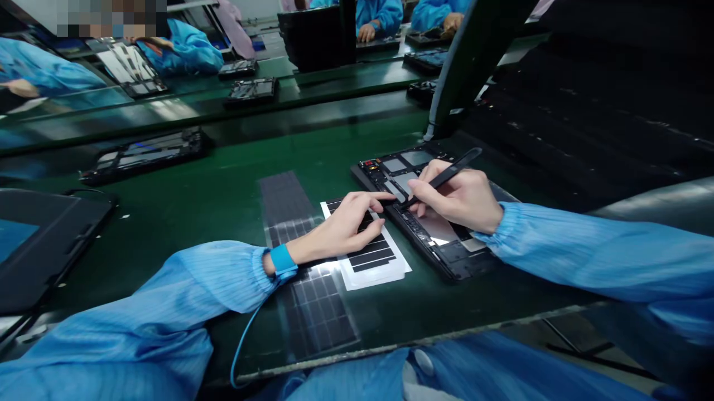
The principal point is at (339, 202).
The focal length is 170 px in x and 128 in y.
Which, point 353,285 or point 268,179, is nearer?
point 353,285

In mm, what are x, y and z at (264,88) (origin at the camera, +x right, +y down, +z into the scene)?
(-257, -521, 599)

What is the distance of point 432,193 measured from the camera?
0.173 meters

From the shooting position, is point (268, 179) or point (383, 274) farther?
point (268, 179)

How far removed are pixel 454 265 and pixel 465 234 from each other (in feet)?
0.170

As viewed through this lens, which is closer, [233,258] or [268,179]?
[233,258]

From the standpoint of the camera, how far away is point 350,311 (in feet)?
0.612

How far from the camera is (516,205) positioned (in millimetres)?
171

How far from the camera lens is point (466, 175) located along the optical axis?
15.8 cm

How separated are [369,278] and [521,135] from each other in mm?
326

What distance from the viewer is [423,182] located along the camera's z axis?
0.586 ft

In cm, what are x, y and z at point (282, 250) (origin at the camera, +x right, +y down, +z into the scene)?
(-6.5, 7.5, 20.1)

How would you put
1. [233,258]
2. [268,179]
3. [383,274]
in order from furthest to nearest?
[268,179] → [383,274] → [233,258]

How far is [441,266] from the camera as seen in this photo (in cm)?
18.3

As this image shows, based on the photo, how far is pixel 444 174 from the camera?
166 millimetres

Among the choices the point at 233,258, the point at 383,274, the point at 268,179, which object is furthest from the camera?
the point at 268,179

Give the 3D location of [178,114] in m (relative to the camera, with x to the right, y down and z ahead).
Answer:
(-0.736, -0.535, 0.797)

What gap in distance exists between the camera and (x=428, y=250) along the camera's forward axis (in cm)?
19.5

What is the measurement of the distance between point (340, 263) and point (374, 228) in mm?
73

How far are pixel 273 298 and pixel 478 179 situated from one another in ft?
0.892

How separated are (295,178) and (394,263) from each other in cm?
24.0

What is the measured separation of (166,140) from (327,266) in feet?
1.847

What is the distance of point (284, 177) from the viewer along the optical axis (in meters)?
0.324
